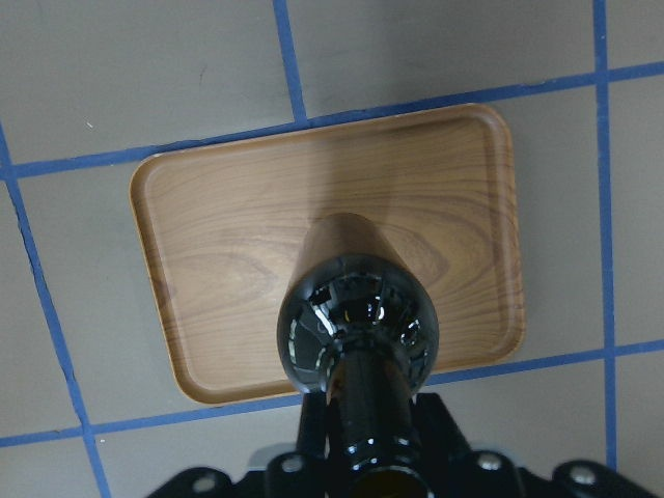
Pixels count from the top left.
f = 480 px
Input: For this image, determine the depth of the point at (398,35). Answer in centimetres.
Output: 37.3 centimetres.
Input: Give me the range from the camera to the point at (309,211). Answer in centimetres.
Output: 40.1 centimetres.
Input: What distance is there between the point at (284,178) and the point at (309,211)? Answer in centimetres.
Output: 3.3 centimetres.
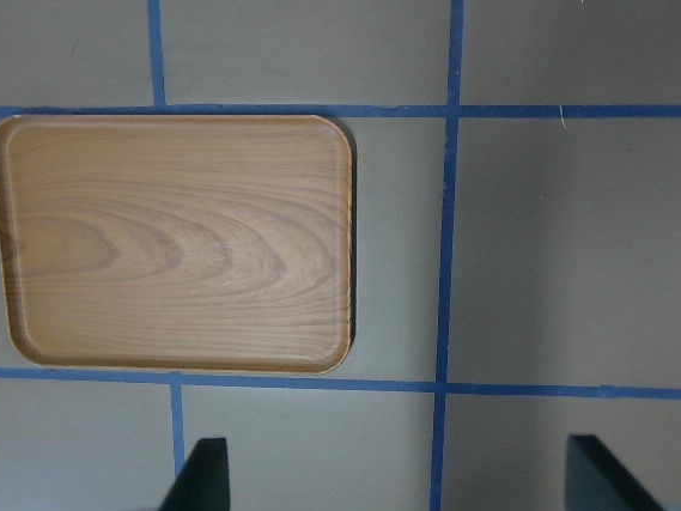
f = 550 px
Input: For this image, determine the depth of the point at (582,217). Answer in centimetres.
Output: 45.4 centimetres.
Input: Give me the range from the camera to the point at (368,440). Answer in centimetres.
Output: 51.2 centimetres.
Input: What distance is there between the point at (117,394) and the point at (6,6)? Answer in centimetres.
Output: 34.9 centimetres.
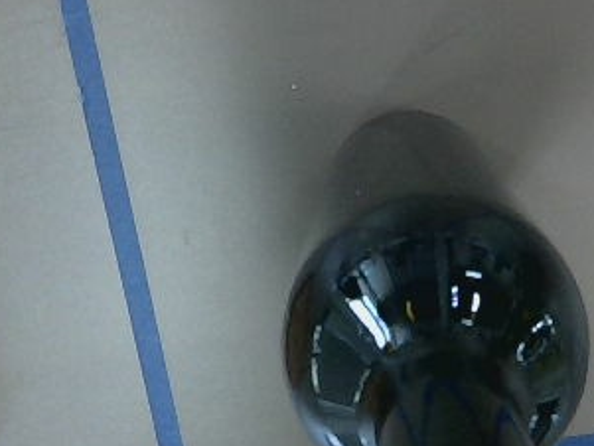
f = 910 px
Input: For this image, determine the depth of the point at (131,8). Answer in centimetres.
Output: 34.5 centimetres.
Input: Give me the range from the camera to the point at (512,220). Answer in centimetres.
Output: 21.5 centimetres.
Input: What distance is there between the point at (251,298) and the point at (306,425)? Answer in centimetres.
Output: 15.7 centimetres.
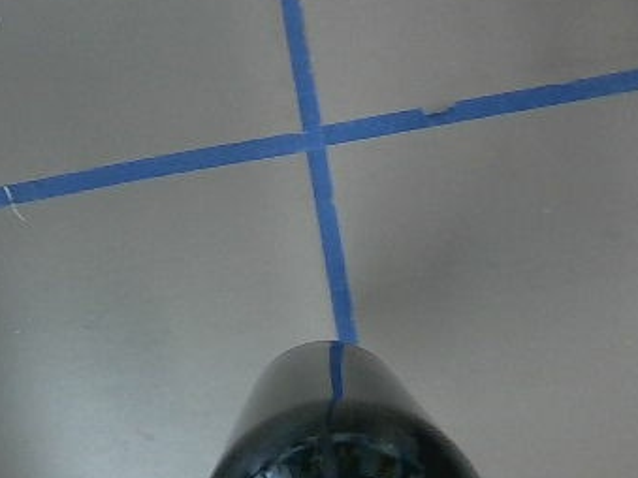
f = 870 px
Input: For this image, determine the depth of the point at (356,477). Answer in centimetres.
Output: 18.6 centimetres.
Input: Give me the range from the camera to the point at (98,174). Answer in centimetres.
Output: 43.5 centimetres.
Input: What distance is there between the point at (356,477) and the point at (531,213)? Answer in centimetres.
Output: 27.3 centimetres.
